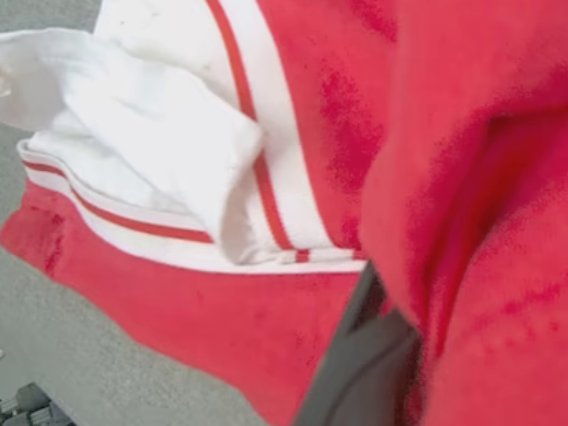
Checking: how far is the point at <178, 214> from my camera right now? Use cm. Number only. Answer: 22.2
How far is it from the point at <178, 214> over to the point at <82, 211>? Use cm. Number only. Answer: 5.3
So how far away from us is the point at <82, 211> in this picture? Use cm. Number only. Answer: 25.9
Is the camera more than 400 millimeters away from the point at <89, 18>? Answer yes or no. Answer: no
